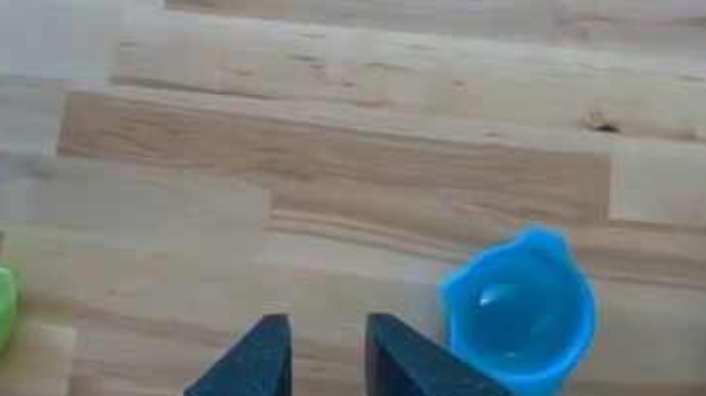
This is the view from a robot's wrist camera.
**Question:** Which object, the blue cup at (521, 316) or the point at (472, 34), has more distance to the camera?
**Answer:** The point at (472, 34).

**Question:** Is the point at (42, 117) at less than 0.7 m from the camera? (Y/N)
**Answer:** Y.

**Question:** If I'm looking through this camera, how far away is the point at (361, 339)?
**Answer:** 31.4 cm.

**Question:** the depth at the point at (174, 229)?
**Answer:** 32.2 cm.

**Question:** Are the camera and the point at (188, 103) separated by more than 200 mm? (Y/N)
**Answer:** Y.

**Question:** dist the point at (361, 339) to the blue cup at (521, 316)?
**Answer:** 7.5 cm.

